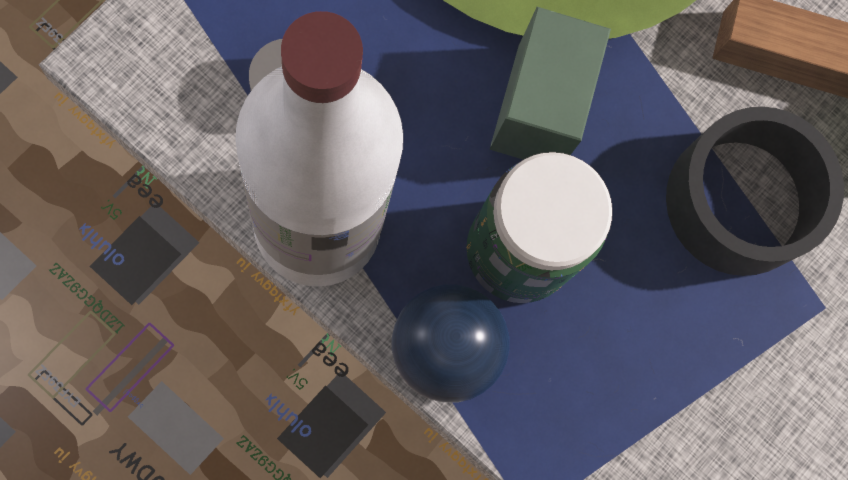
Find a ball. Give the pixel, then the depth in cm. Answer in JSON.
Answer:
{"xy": [450, 343], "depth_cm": 68.3}

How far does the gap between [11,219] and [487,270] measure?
0.795m

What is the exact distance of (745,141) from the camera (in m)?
0.787

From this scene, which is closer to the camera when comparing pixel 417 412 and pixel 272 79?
pixel 272 79

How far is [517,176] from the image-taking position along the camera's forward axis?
654 mm

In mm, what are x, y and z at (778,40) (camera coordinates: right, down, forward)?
(215, -121, 770)

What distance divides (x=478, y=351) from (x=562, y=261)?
0.247ft

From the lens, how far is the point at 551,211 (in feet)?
2.140

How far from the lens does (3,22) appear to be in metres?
1.394

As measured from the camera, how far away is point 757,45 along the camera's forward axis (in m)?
0.768

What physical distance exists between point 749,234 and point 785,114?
7.9cm

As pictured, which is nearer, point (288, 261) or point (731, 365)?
point (288, 261)

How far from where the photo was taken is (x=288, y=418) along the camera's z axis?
4.381 ft

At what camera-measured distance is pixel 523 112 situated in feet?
2.336

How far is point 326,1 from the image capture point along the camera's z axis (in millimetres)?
786

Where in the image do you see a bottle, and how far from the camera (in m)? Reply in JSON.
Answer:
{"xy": [318, 154], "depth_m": 0.531}

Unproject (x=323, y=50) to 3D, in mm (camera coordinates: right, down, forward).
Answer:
(-37, -69, 464)

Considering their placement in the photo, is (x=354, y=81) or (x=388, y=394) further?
(x=388, y=394)

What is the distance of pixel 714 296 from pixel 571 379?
0.338ft
